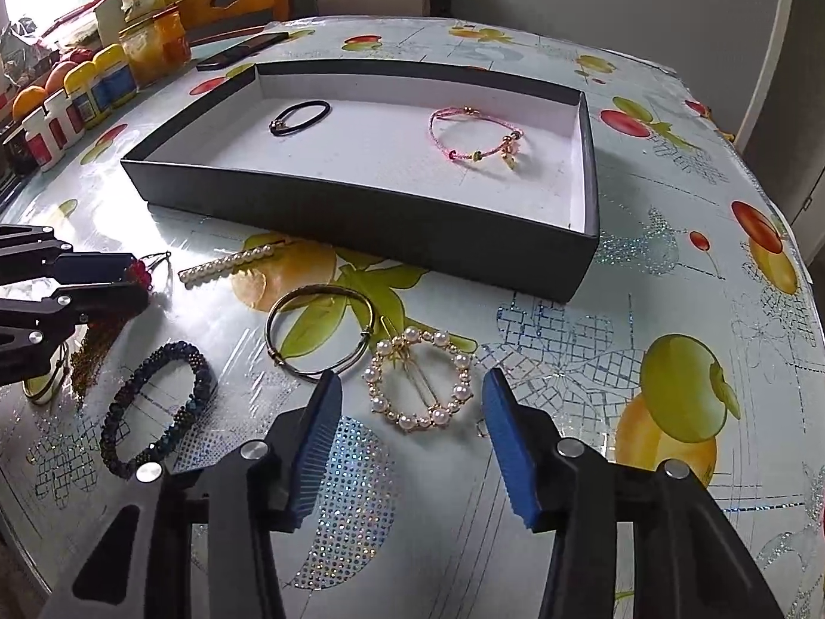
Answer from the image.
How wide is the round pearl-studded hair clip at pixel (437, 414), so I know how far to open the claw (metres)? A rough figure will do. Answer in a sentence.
A gripper closing on the round pearl-studded hair clip at pixel (437, 414) needs an opening of about 0.04 m.
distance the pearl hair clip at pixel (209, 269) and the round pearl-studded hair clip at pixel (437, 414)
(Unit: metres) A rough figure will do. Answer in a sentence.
The pearl hair clip at pixel (209, 269) and the round pearl-studded hair clip at pixel (437, 414) are 0.14 m apart.
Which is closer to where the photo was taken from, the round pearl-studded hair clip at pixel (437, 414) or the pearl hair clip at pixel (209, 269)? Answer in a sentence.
When the round pearl-studded hair clip at pixel (437, 414) and the pearl hair clip at pixel (209, 269) are compared by distance to the camera, the closer is the round pearl-studded hair clip.
